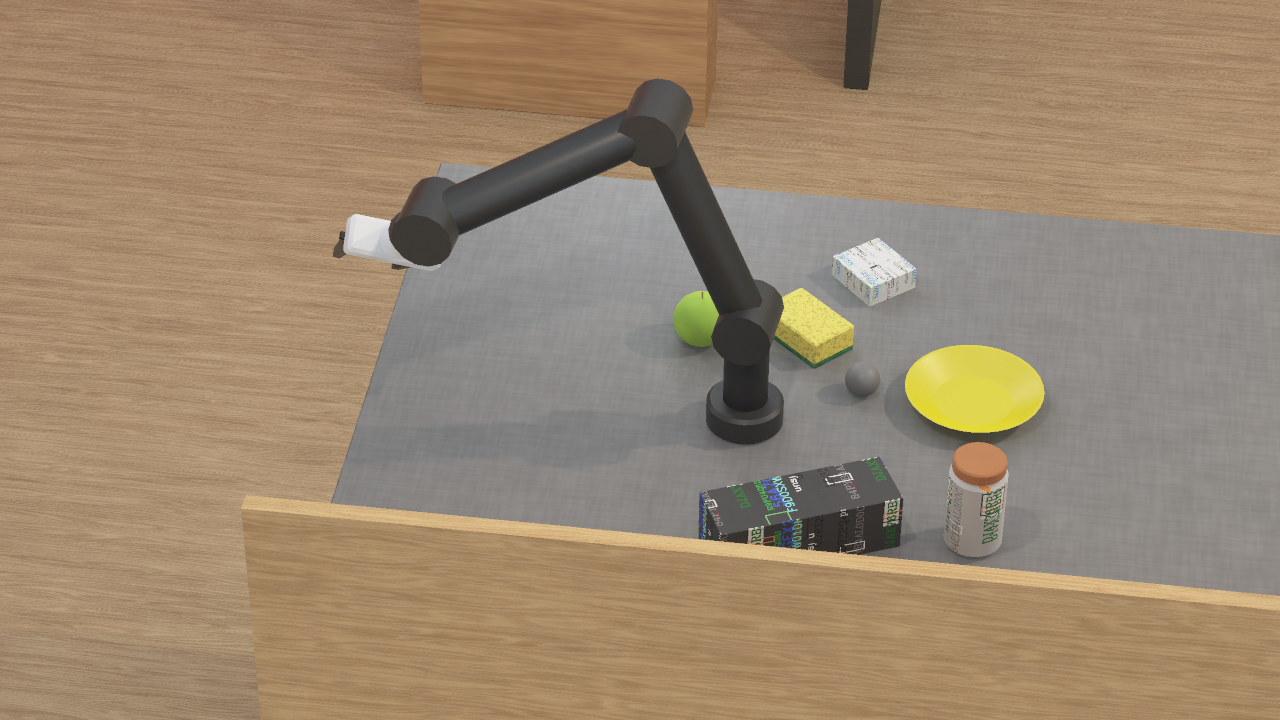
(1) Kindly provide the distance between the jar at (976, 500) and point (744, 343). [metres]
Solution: around 0.31 m
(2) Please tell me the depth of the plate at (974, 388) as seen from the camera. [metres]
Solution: around 3.67 m
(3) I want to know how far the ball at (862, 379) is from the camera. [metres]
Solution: around 3.63 m
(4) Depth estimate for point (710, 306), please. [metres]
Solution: around 3.69 m
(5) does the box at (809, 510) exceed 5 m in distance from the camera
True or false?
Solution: false
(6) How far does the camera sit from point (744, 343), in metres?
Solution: around 3.51 m
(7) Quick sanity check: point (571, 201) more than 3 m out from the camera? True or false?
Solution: true
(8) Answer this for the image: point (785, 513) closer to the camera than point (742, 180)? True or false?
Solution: true
